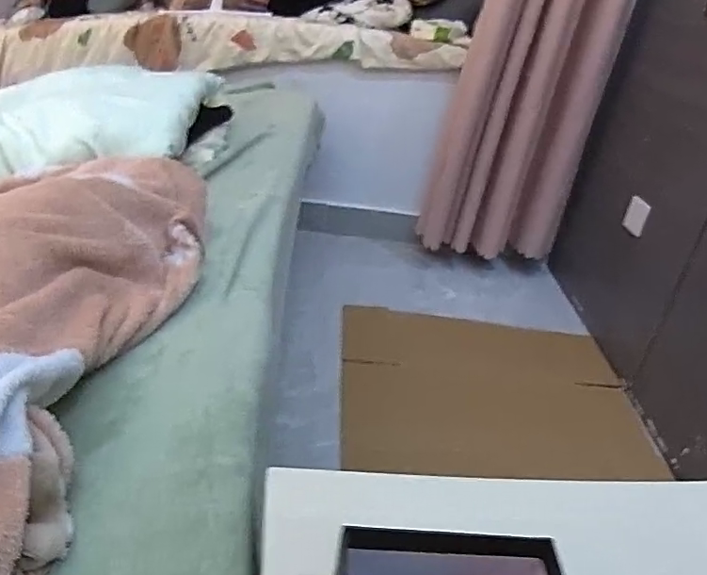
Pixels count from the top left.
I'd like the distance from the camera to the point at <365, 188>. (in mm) 1827
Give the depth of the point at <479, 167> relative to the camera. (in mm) 1617
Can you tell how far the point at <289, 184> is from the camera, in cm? 89.5
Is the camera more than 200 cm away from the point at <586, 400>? No
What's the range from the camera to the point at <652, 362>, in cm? 119.1
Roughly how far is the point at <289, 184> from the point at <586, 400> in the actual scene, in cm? 83.2
